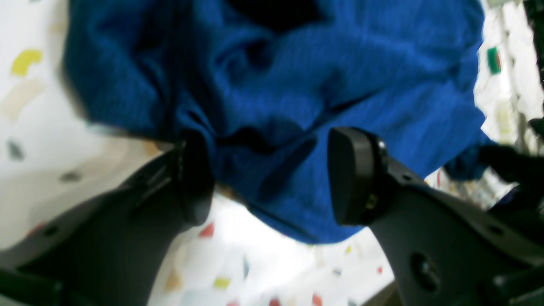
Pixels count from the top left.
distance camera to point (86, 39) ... 7.8 centimetres.
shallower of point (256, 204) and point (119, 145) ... Point (119, 145).
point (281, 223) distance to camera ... 12.2 centimetres.
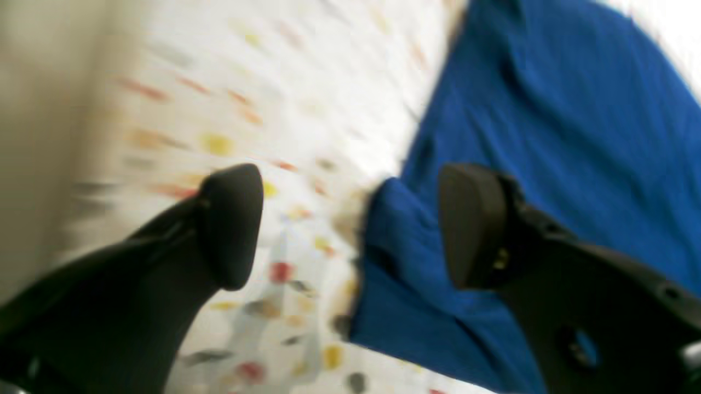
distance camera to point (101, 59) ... 16.3 centimetres.
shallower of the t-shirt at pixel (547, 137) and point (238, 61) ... Point (238, 61).
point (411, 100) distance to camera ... 21.0 centimetres.
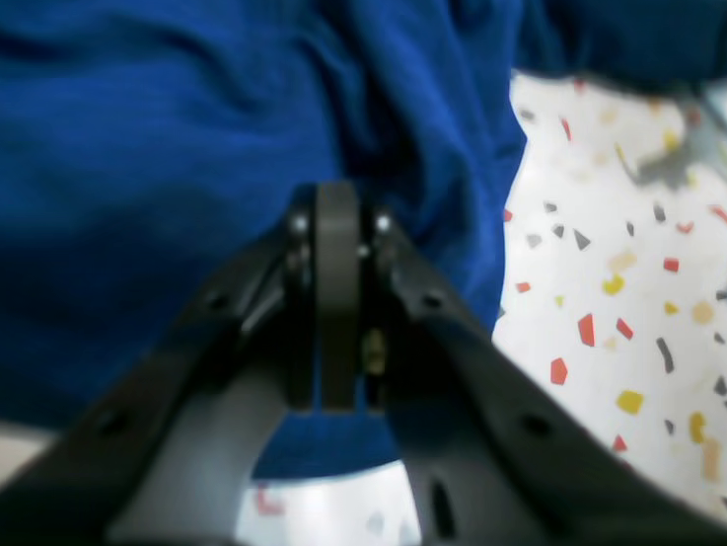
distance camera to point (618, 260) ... 25.1 centimetres.
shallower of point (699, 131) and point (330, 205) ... Point (330, 205).
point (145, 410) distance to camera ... 6.5 centimetres.
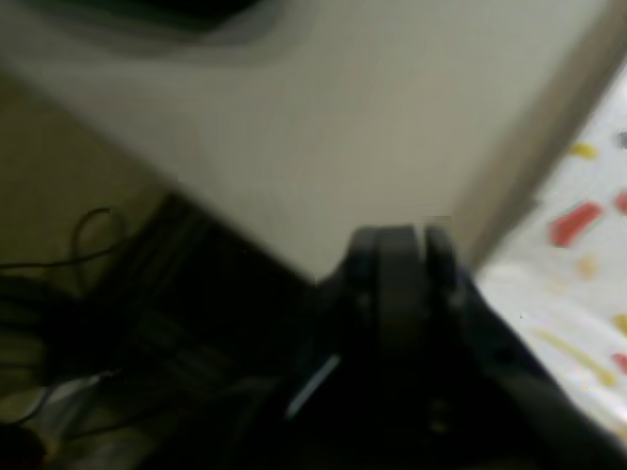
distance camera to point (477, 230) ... 19.3 centimetres.
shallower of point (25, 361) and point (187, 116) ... Point (187, 116).
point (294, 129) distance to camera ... 20.6 centimetres.
